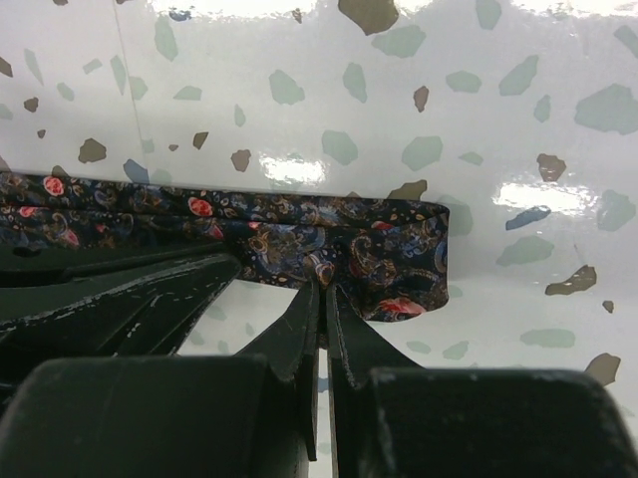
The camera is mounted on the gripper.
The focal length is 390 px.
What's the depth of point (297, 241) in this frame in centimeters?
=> 16.9
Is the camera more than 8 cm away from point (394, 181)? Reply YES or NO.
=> YES
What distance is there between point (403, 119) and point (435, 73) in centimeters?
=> 1.9
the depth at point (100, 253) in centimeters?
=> 16.1
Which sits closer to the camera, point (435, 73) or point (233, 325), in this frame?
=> point (435, 73)
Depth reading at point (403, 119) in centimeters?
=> 14.4
